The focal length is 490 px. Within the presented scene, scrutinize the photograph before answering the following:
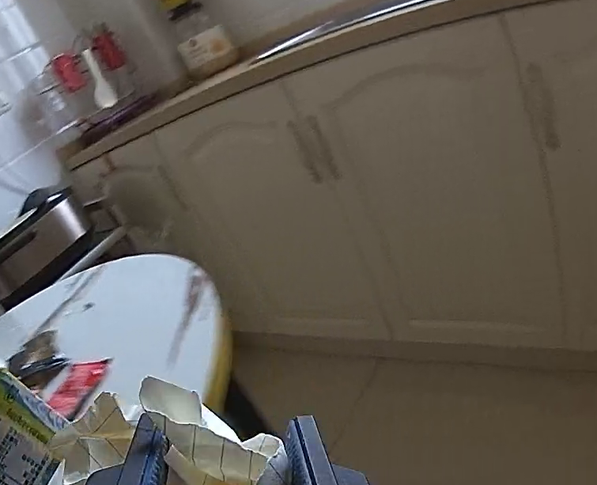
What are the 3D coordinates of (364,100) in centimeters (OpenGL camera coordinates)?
(12.1, 25.0, -83.1)

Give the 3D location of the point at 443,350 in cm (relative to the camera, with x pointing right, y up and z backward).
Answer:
(34.4, -24.1, -108.7)

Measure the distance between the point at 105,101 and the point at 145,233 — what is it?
0.455 meters

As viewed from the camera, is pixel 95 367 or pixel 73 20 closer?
pixel 95 367

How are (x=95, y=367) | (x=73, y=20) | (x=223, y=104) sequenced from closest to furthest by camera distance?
(x=95, y=367)
(x=223, y=104)
(x=73, y=20)

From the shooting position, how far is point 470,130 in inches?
30.11

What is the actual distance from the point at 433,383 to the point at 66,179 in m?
1.198

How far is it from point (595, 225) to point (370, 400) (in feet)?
2.185

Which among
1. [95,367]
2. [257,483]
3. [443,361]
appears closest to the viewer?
[257,483]

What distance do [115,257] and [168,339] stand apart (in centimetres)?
97.9

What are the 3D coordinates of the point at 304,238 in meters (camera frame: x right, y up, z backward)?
(0.013, 0.009, -1.098)

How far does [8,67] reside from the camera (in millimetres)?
1247

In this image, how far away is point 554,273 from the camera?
0.822m

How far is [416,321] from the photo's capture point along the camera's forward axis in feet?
3.542

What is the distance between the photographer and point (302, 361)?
1.353 m

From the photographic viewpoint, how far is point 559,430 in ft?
2.725

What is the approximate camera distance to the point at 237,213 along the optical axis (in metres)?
1.154

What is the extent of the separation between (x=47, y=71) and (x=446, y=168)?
1166mm

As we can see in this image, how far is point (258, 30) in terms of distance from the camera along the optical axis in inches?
55.97

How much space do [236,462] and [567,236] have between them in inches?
32.52

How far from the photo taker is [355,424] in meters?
1.078

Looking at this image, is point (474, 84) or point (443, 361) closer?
point (474, 84)

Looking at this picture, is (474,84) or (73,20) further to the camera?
(73,20)
